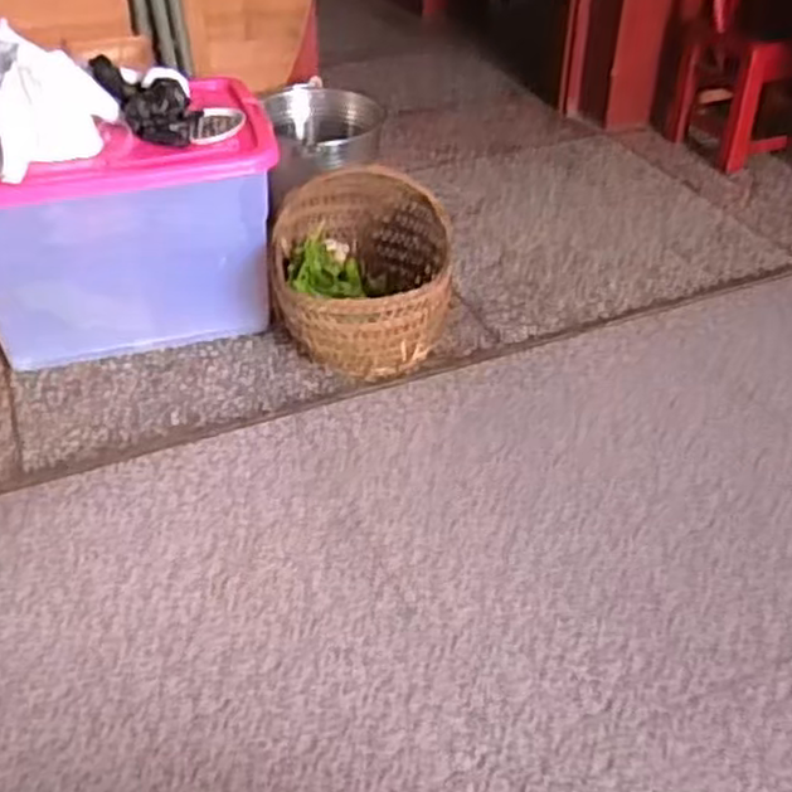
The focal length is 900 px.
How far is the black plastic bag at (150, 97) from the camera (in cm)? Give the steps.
Endpoints: (89, 73), (190, 94)
Real span ≈ 19.0 cm
Apparent span = √((190 - 89)² + (94 - 73)²) = 103 px
Depth = focal length · real span / apparent span = 900 · 19.0 / 103 = 166.0 cm
